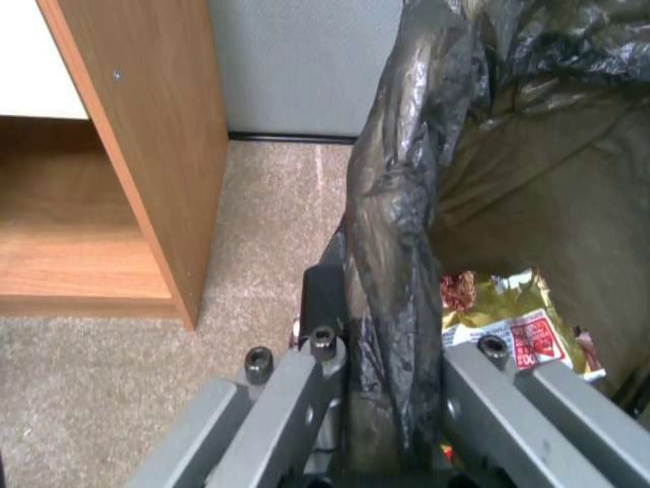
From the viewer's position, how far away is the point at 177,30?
42.5 centimetres

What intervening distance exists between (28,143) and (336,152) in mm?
553

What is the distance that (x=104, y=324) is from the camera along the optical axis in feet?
1.69

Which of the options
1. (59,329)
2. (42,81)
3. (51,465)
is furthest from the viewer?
(59,329)

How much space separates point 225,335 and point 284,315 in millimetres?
92

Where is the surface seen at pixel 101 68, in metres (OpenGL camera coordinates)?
(-0.187, 0.109, -0.275)

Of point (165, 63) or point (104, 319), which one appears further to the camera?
point (104, 319)

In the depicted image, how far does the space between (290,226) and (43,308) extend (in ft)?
1.29

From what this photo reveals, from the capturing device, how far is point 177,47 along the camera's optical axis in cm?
42.6

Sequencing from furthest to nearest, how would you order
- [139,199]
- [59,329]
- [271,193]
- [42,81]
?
[271,193] > [59,329] > [139,199] > [42,81]

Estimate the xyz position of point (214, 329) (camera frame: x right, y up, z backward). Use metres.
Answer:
(-0.174, -0.099, -0.519)

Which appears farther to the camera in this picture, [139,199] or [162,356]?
[162,356]

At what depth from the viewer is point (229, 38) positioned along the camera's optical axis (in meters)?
0.56

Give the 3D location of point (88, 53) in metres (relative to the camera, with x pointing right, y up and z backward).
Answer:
(-0.187, 0.112, -0.259)

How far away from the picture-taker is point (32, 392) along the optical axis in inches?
17.96

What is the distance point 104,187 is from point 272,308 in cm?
31.3

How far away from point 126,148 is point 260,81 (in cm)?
34.7

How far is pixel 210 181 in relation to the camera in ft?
1.92

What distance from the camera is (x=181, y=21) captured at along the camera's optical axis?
17.12 inches

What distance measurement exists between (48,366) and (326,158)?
1.744 ft

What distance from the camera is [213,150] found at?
595 millimetres

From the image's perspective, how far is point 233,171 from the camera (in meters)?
0.67
